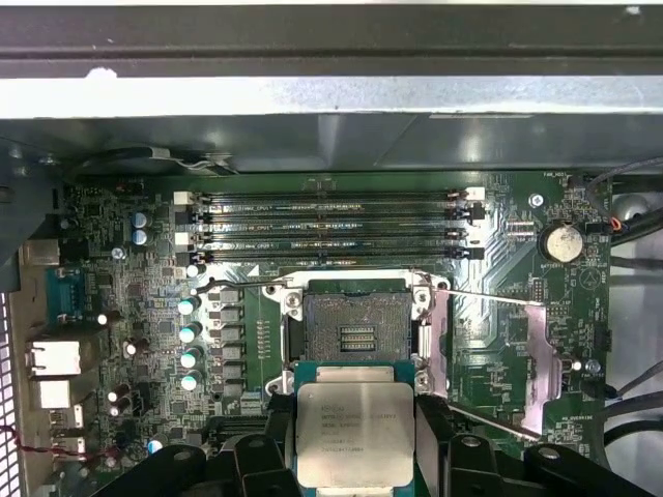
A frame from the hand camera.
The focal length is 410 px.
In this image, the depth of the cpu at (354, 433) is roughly 150 mm.
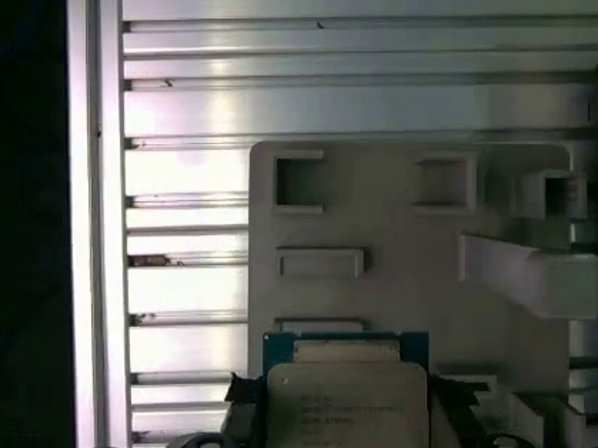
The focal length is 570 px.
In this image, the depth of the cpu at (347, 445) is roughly 153 mm.
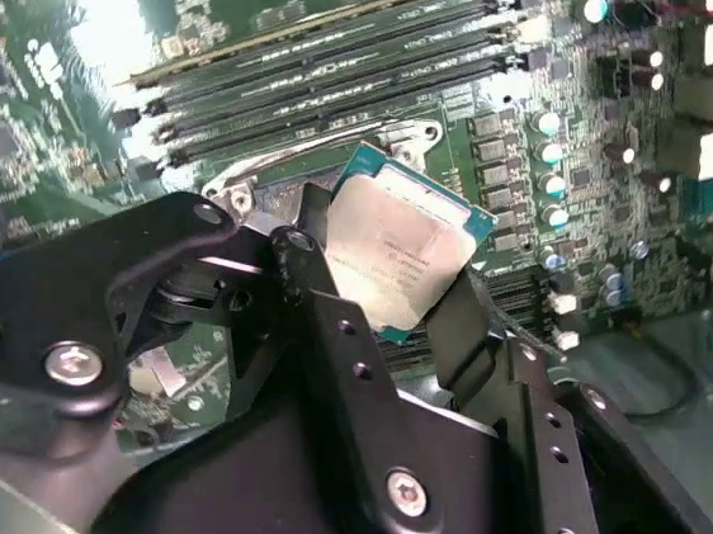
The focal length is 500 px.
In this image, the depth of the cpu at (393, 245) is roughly 143 mm.
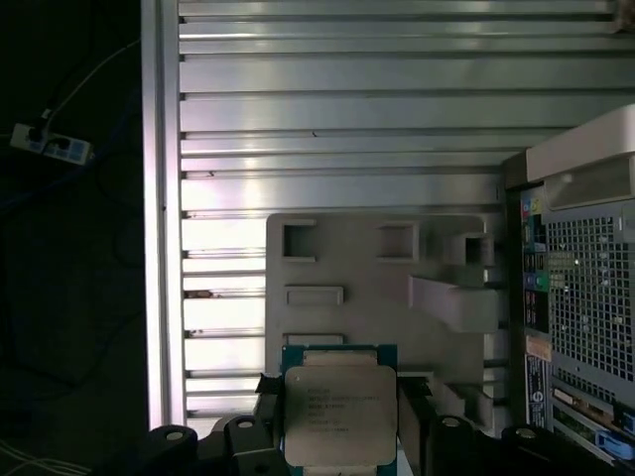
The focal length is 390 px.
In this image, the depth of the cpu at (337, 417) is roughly 149 mm.
